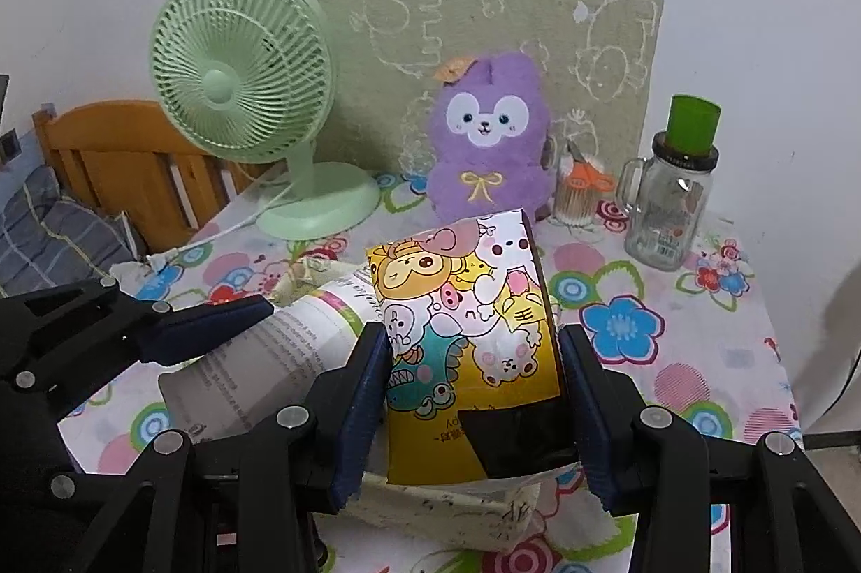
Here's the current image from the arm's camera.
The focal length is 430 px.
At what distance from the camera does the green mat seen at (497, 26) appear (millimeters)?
Looks like 487 mm.
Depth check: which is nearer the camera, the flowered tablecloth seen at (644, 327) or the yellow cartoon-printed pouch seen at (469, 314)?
I'd say the yellow cartoon-printed pouch.
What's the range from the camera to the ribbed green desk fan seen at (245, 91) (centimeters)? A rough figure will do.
I'd say 35 cm.
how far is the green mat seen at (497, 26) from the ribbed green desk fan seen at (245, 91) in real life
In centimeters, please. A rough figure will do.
Close to 30 cm.
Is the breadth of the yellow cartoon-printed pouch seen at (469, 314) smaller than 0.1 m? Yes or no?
Yes
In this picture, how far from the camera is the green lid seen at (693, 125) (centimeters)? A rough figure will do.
Estimated at 37 cm.
